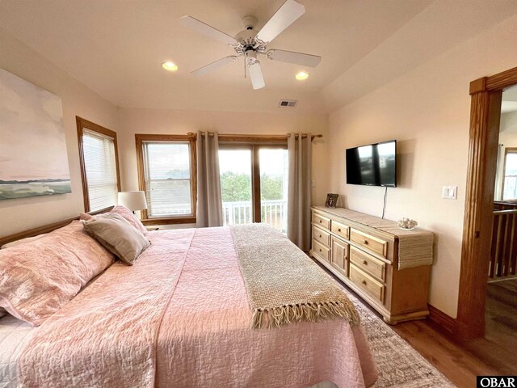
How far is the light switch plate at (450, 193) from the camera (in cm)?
191.5
